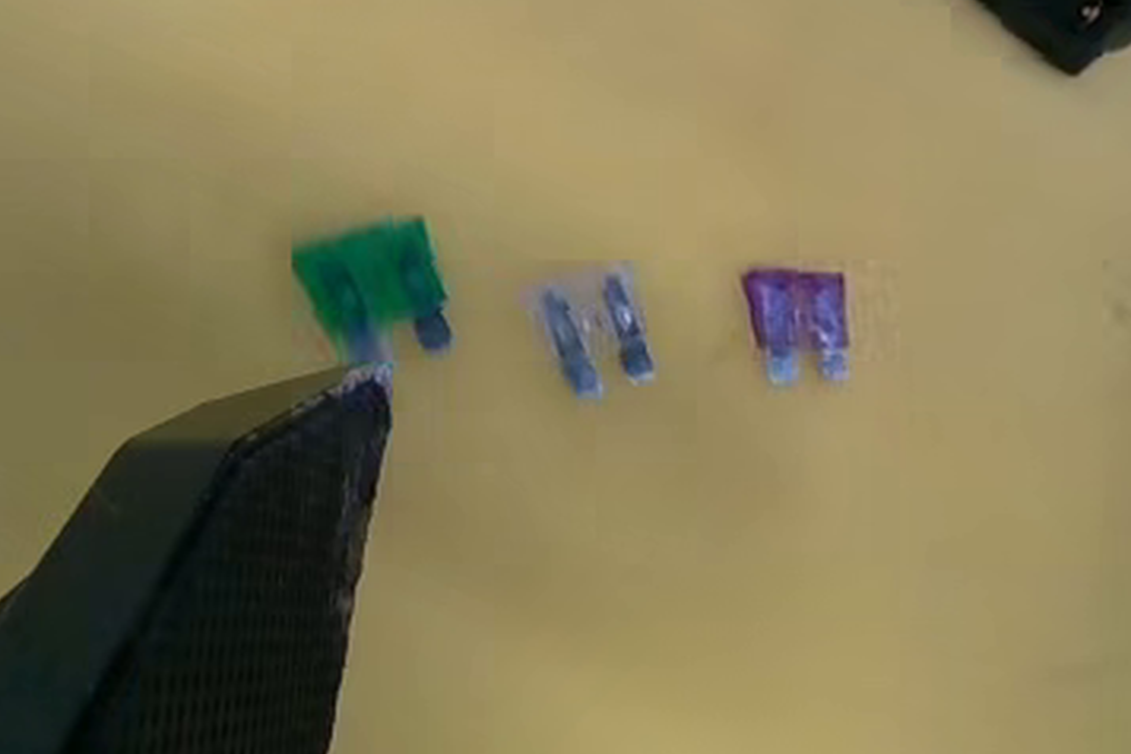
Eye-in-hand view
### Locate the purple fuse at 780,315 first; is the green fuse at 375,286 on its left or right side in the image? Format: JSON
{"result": "left"}

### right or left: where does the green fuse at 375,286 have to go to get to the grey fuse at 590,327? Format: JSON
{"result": "right"}

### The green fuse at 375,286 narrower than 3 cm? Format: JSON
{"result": true}

